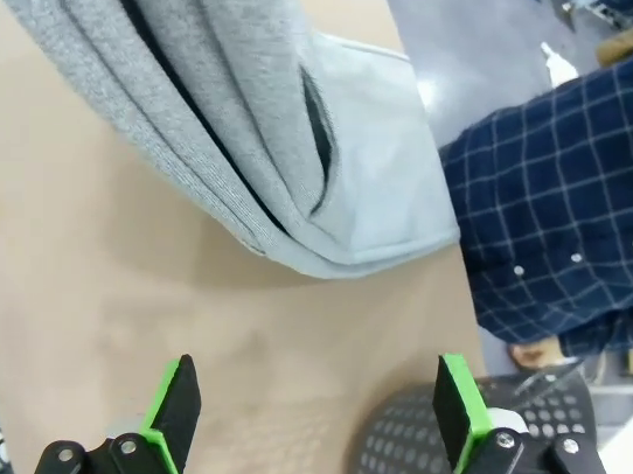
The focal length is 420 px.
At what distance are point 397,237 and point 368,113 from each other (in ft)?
0.558

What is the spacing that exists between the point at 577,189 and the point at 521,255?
0.391 feet

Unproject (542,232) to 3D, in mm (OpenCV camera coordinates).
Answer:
(277, -7, 472)

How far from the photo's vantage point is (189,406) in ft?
0.422

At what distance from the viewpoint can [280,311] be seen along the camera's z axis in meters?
0.446

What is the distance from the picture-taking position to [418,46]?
186.4cm

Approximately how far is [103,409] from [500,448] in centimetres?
38.4

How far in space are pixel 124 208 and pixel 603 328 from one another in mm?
672

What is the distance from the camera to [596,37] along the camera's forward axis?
2.922m

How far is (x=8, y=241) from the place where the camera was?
34.4 centimetres

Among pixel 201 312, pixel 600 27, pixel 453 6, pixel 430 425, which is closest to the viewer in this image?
pixel 430 425

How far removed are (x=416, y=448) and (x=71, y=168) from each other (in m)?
0.427

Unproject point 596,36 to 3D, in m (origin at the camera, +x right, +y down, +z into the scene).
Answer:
(2.508, -1.833, 2.938)

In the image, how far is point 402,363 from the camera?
0.492 m

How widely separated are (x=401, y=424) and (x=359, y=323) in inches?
5.24

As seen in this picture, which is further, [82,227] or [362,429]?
[362,429]

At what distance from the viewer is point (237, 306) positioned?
16.85 inches

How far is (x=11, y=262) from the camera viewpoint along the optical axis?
342 mm

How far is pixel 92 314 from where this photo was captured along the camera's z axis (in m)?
0.368

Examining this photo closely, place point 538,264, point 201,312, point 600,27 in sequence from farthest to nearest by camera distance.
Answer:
point 600,27 → point 538,264 → point 201,312

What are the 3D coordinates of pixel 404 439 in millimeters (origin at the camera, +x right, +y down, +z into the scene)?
(81, 187, 356)

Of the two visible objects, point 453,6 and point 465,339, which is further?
point 453,6

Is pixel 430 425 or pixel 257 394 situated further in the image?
pixel 257 394
